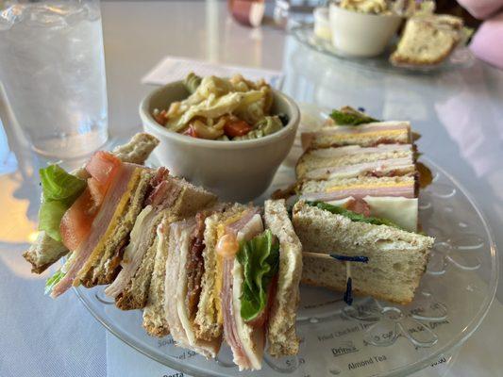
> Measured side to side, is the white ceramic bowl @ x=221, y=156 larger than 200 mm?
No
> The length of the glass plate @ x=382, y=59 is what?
222 mm
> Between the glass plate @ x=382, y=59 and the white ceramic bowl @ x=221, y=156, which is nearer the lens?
The white ceramic bowl
